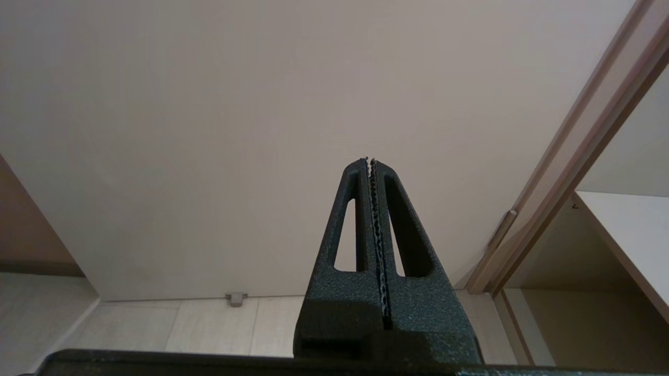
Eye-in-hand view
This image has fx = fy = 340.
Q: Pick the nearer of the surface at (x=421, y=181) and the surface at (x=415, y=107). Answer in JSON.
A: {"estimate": "surface at (x=415, y=107)"}
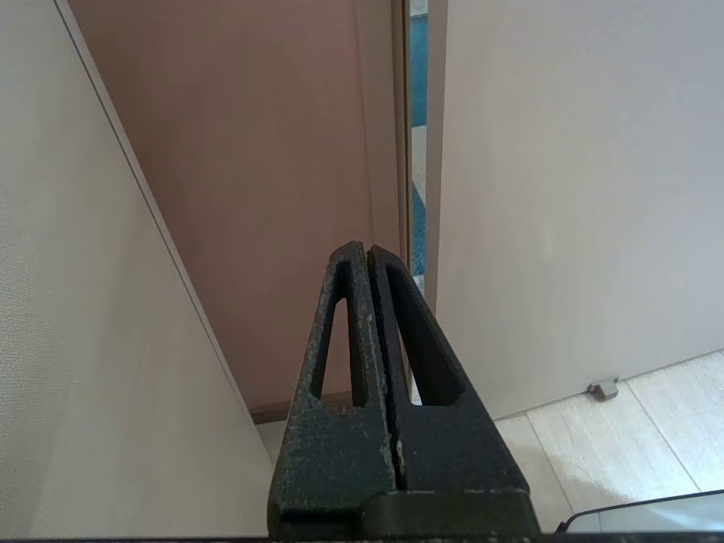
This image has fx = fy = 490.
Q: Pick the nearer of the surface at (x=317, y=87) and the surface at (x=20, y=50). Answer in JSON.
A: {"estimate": "surface at (x=20, y=50)"}
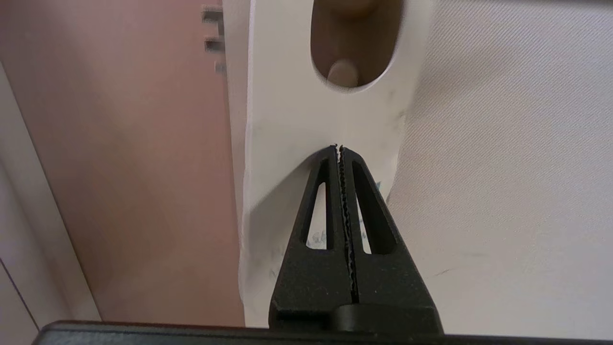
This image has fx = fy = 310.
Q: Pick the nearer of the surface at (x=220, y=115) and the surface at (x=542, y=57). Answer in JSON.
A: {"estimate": "surface at (x=542, y=57)"}
